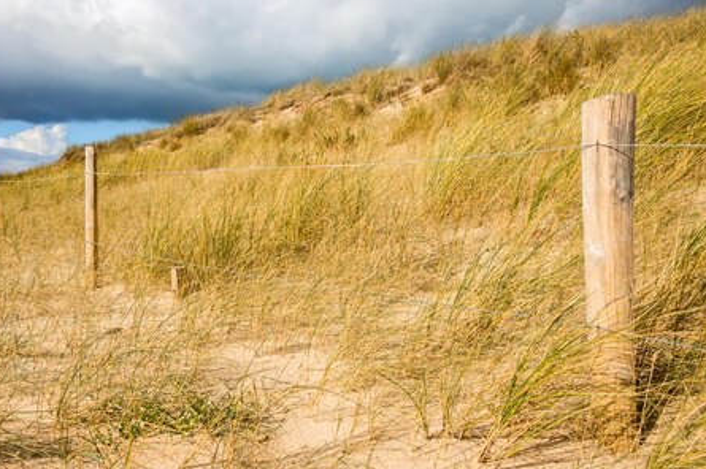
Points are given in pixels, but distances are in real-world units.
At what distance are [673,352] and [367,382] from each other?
1.29 meters

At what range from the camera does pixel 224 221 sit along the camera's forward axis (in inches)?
183

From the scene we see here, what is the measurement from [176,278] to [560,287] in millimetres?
2730

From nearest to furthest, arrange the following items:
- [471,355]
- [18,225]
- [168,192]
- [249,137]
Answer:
[471,355]
[168,192]
[18,225]
[249,137]

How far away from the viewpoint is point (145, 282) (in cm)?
459

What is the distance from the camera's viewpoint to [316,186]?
16.4 ft

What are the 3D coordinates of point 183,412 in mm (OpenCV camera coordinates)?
(-754, 790, 2319)

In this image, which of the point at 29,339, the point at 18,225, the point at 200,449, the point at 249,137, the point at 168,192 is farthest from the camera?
the point at 249,137

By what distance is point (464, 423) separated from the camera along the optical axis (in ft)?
7.19

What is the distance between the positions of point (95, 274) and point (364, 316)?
3024 mm

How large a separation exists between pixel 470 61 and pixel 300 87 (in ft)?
16.9

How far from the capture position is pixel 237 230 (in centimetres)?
468

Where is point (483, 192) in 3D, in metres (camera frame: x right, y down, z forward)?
(1.11, -0.36, 4.75)

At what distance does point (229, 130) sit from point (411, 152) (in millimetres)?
7887

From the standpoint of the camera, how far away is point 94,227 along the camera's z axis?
5052 millimetres

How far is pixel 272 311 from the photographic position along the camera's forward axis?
3.56 metres

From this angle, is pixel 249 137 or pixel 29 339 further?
pixel 249 137

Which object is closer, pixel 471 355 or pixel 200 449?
pixel 200 449

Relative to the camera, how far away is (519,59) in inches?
361

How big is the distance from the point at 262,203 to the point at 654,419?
141 inches

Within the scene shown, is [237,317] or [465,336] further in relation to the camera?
[237,317]

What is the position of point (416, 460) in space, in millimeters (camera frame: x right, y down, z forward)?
(236, 864, 2091)

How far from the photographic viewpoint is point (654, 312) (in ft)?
8.22
